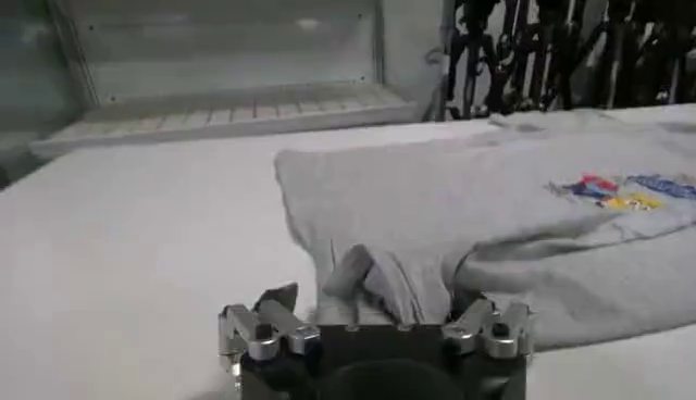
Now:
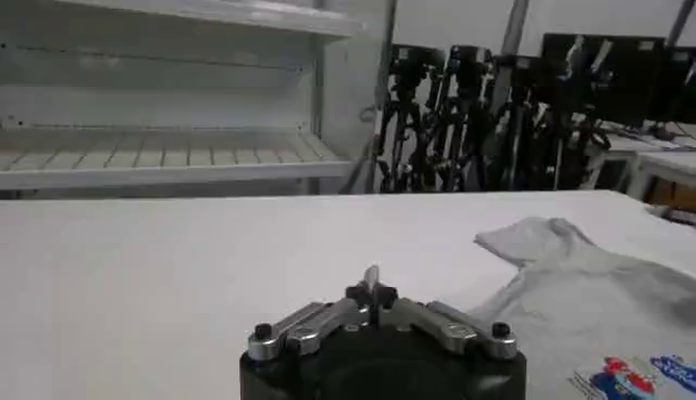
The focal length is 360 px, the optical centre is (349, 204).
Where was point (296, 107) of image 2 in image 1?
[358, 55]
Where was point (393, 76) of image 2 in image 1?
[461, 7]
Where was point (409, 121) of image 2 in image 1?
[481, 54]
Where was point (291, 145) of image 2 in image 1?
[355, 94]
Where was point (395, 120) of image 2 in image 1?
[465, 56]
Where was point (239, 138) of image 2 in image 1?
[303, 93]
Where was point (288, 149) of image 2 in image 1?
[352, 98]
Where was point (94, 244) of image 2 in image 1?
[169, 173]
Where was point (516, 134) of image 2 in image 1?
[614, 59]
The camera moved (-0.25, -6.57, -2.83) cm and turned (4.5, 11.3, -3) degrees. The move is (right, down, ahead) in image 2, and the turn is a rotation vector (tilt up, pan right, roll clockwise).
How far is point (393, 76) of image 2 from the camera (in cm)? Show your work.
In image 1: (461, 7)
Lens distortion: small
With the camera's turn undone = (461, 7) rotated by (-4.5, -11.3, 3) degrees = (393, 53)
Parallax in y = 53 - 76 = -23 px
Pixels from centre = 53 - 204 = -151 px
Depth = (focal length × move down - pixels from centre × move ahead) / parallax = (360 × (-6.57) - (-151) × (-2.83)) / (-23) = (-2365.2 - 427.33) / (-23) = -2792.53 / (-23) = 121.4 cm
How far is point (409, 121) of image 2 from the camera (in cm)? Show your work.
In image 1: (481, 54)
Lens distortion: small
With the camera's turn undone = (481, 54) rotated by (-4.5, -11.3, 3) degrees = (409, 98)
Parallax in y = 98 - 121 = -23 px
Pixels from centre = 98 - 204 = -106 px
Depth = (focal length × move down - pixels from centre × move ahead) / parallax = (360 × (-6.57) - (-106) × (-2.83)) / (-23) = (-2365.2 - 299.98) / (-23) = -2665.18 / (-23) = 115.9 cm
